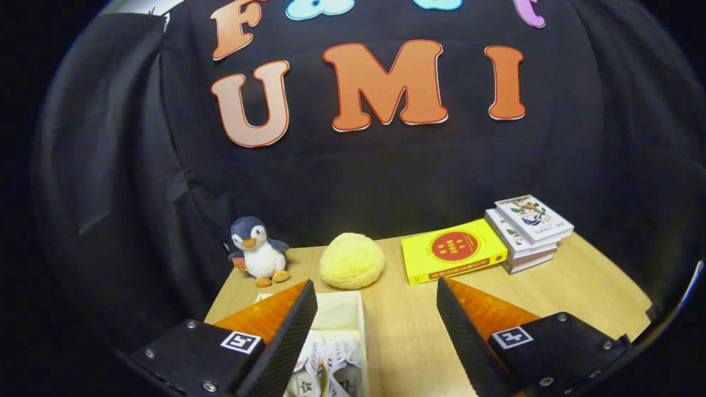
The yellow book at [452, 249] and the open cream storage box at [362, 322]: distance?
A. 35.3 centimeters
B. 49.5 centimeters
A
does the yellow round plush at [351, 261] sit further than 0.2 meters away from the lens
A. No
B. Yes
B
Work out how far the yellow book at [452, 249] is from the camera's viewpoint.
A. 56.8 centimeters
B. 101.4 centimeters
A
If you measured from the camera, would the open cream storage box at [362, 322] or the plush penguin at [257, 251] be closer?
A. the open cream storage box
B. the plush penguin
A
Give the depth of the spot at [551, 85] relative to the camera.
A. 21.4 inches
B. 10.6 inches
A
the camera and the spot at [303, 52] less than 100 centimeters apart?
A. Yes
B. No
A
